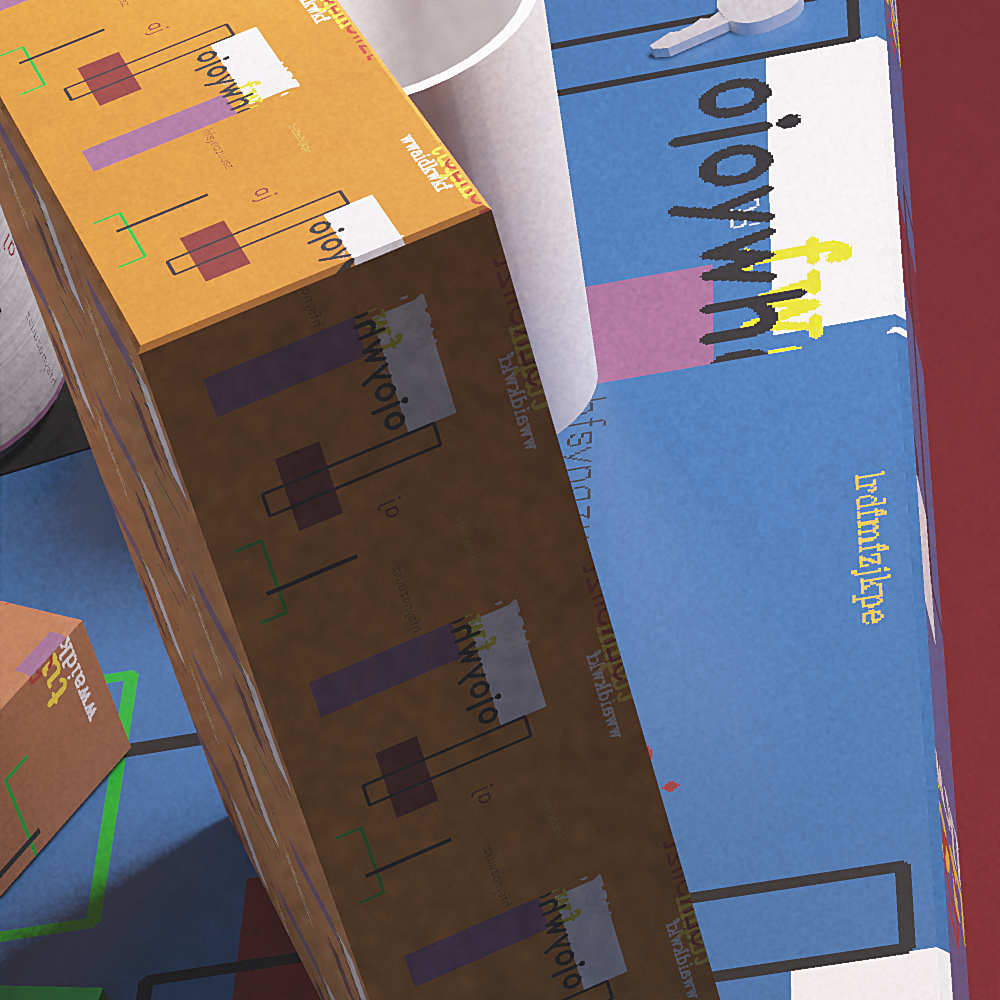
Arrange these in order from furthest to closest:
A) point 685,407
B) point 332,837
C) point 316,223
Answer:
point 685,407
point 332,837
point 316,223

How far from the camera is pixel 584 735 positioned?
0.678 m

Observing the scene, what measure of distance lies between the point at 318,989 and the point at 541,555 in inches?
6.94

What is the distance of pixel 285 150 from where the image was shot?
0.646 metres

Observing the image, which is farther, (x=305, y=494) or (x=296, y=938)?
(x=296, y=938)

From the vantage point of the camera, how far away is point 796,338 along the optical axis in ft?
3.095

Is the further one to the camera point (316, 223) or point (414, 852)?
point (414, 852)

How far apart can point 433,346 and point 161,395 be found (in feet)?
0.135

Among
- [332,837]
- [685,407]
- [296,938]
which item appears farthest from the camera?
[685,407]

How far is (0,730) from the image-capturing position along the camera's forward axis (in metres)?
0.848

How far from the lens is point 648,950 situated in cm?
70.6

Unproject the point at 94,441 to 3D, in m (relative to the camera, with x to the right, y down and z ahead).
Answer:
(-0.074, -0.011, 0.788)

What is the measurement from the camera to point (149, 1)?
0.692 metres

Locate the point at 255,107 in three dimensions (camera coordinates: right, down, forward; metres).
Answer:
(-0.037, -0.060, 0.658)

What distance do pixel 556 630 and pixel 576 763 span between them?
0.026 m

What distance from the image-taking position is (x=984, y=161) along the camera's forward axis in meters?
2.346

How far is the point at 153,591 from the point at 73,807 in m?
0.088

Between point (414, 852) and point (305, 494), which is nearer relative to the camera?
point (305, 494)

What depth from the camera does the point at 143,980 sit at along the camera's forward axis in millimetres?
830

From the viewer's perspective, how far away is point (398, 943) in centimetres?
68.7

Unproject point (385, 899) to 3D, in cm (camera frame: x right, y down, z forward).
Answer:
(-1.8, 6.3, 68.2)

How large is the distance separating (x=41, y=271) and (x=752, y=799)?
18.3cm

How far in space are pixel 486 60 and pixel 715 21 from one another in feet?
0.616
